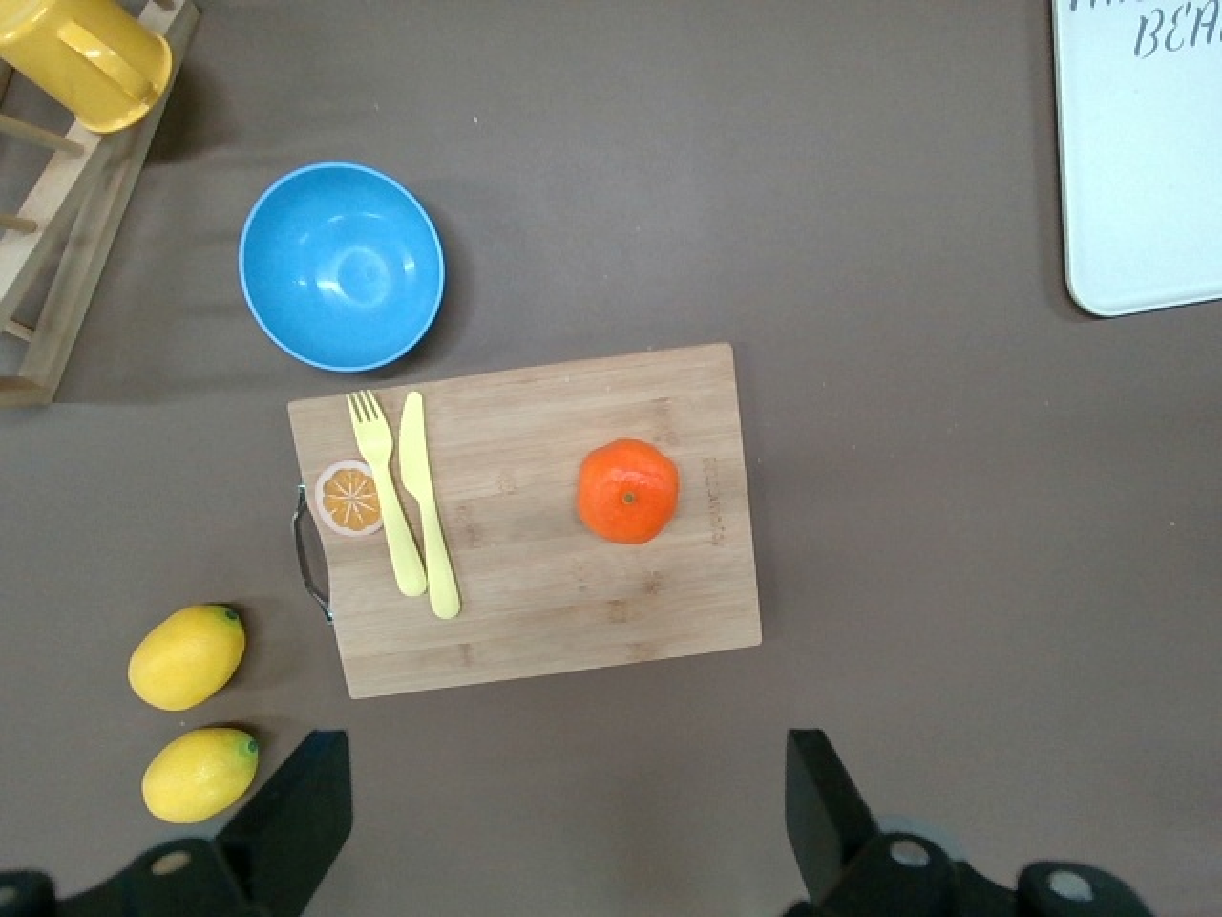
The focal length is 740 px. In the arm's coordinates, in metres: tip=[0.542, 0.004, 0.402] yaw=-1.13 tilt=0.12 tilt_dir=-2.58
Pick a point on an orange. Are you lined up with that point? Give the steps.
Orange: at (625, 478)
Where the gripper would land: (594, 452)
Error right in the image ≈ 0.020 m
Error up in the image ≈ -0.015 m
Image right, in the arm's axes = (cos(yaw), sin(yaw)) = (cos(-1.13), sin(-1.13)) = (0.427, -0.904)
Image up, in the arm's axes = (-sin(yaw), cos(yaw)) = (0.904, 0.427)
Move = error right · image right + error up · image up = 0.020 · (0.427, -0.904) + (-0.015) · (0.904, 0.427) = (-0.005, -0.024) m
Goal = tip + move = (0.542, 0.004) + (-0.005, -0.024) = (0.537, -0.020) m
Length of the move = √((-0.005)² + (-0.024)²) = 0.025 m
Lined up (within 0.02 m)? 0.025 ≥ 0.02, so no
